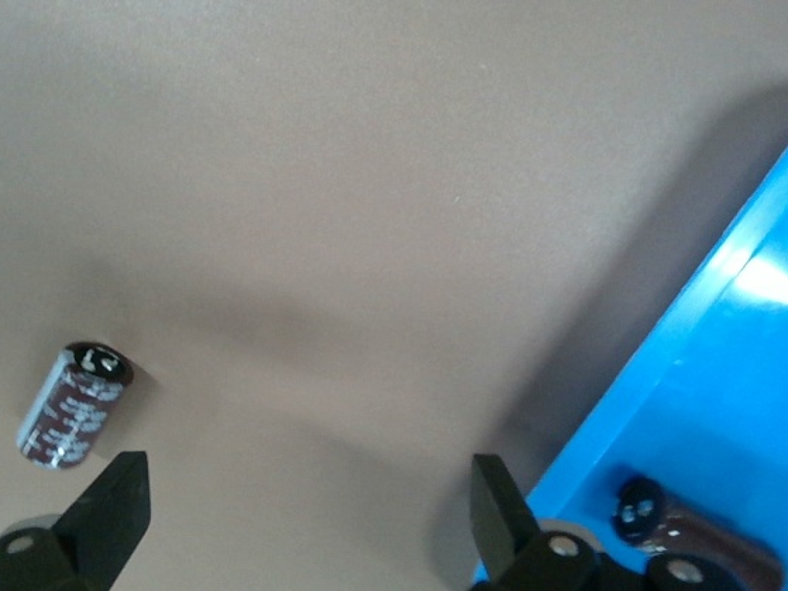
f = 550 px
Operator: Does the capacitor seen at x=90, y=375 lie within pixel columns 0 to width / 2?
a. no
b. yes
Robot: b
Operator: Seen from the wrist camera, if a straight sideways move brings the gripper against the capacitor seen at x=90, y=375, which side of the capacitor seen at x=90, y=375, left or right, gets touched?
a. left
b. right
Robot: b
